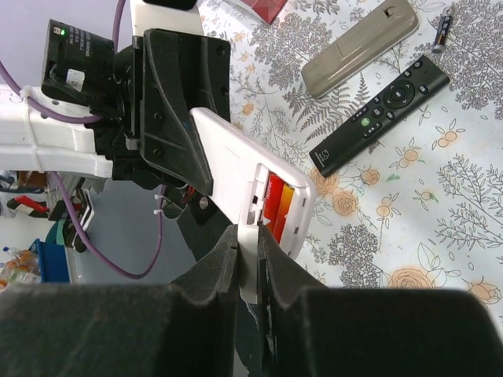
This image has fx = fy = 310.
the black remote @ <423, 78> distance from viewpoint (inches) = 11.5
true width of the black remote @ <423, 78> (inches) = 1.4
